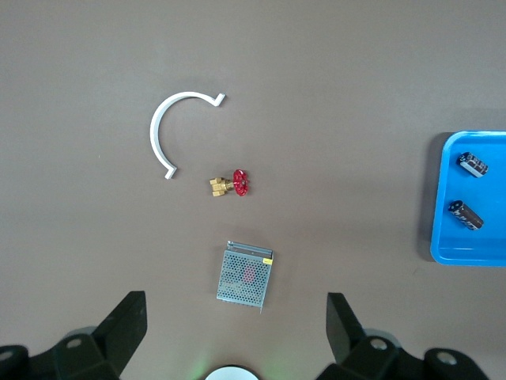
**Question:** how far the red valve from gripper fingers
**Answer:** Around 43.3 cm, I'd say.

